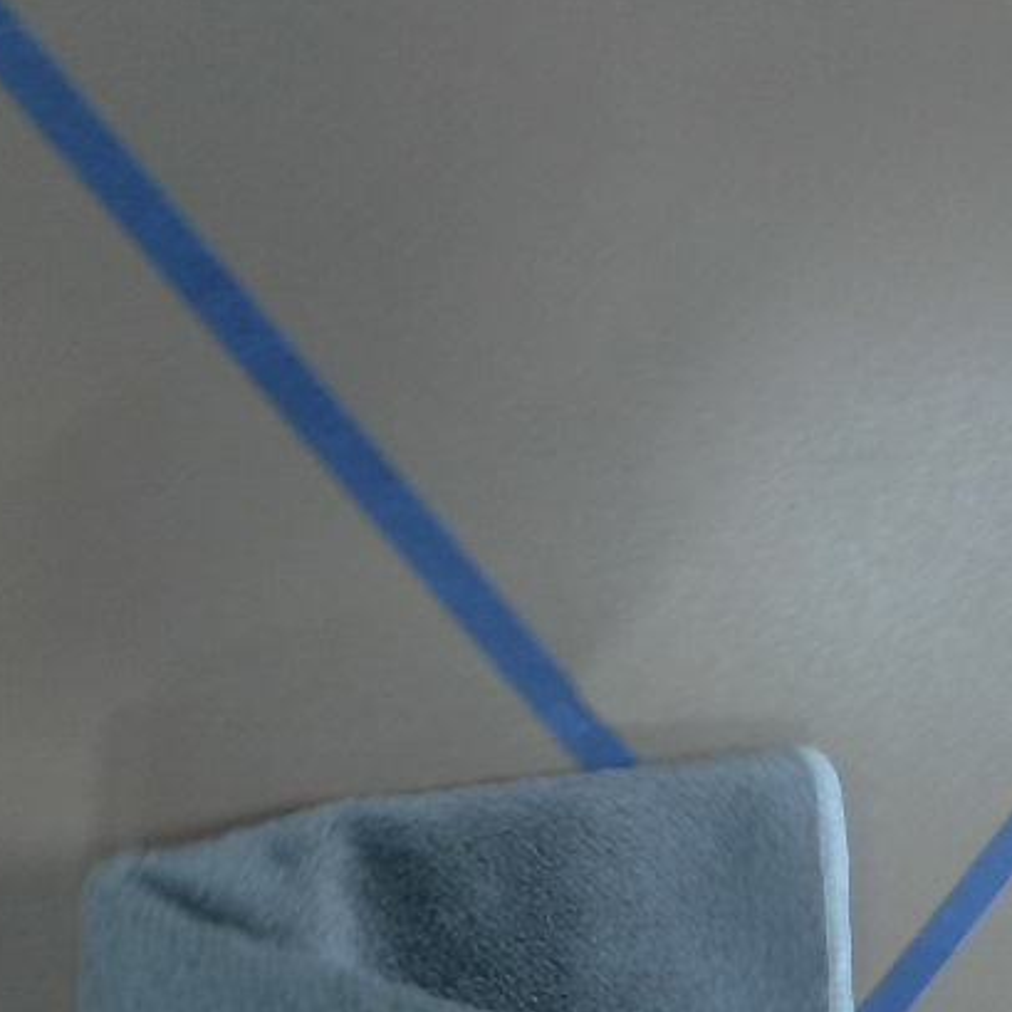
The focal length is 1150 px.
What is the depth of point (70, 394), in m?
0.20
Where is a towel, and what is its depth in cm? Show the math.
Position in the image: (582, 914)
Endpoints: (82, 961), (847, 961)
Span in pixels = 847 - 82 = 765 px
True span ≈ 14.8 cm
Depth = focal length · true span / span in pixels = 1150 · 14.8 / 765 = 22.2 cm
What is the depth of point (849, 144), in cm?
25.7
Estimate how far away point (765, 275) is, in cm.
24.9
